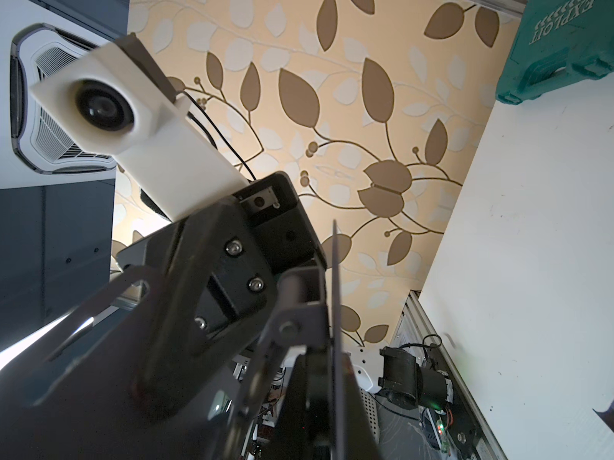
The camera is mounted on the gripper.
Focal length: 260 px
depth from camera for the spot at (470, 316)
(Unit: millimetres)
504 mm.
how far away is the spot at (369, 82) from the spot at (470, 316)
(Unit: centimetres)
57.2 cm.
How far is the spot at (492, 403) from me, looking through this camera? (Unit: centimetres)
40.2 cm.
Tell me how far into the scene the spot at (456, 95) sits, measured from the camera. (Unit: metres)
0.643 m.
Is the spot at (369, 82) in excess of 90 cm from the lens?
No.
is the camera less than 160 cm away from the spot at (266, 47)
Yes.
